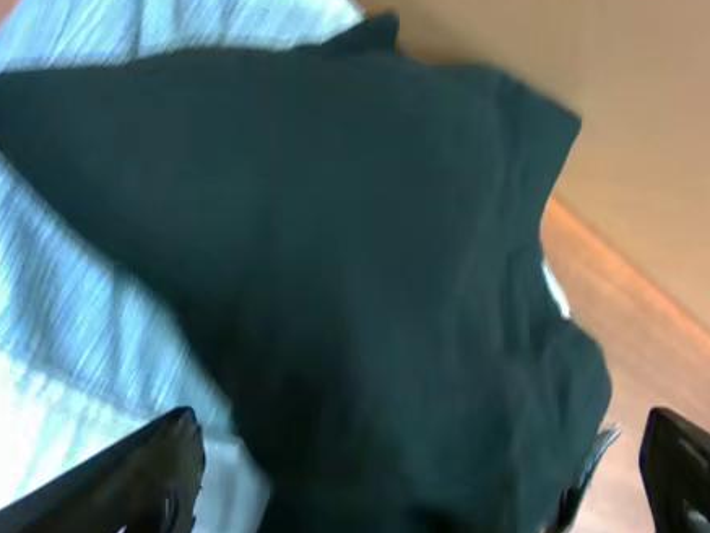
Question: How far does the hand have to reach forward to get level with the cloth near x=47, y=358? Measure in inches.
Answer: About 3.2 inches along the axis.

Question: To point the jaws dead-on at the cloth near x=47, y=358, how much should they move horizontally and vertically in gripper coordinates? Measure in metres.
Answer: Move the gripper 0.136 metres left and 0.047 metres down.

